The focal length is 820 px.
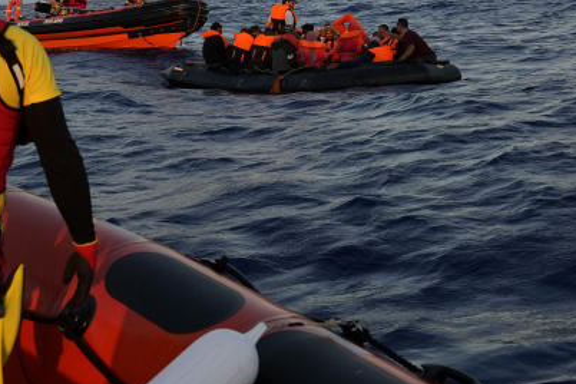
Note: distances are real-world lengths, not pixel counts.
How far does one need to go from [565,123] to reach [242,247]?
6.21 meters

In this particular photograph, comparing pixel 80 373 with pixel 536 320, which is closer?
pixel 80 373

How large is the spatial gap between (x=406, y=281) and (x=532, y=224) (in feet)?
5.39

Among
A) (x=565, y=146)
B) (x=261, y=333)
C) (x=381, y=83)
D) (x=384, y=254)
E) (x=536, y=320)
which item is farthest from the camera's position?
(x=381, y=83)

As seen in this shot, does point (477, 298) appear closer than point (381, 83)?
Yes

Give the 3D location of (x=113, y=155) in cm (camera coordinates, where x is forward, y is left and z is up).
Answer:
(1134, 244, 52)

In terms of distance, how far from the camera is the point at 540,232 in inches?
273

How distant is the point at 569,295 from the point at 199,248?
286cm

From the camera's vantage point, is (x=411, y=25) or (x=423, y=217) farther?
(x=411, y=25)

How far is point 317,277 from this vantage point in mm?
6206

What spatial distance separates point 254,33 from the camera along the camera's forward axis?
16936 millimetres

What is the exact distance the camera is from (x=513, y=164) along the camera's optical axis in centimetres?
940

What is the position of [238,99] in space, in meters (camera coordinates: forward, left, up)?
(16.12, 0.99, 1.84)

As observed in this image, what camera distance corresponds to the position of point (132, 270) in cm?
310

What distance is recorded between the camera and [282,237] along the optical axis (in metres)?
7.18

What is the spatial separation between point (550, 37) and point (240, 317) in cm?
2322

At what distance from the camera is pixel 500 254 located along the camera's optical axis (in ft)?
21.4

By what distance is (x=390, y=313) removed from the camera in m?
5.55

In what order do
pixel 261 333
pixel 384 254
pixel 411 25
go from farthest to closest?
pixel 411 25 > pixel 384 254 > pixel 261 333

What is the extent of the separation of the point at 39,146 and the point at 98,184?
735cm

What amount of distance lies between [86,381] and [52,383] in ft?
0.85

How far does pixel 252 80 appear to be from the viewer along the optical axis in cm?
1647

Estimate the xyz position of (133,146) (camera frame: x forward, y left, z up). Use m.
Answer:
(11.91, 2.27, 0.67)
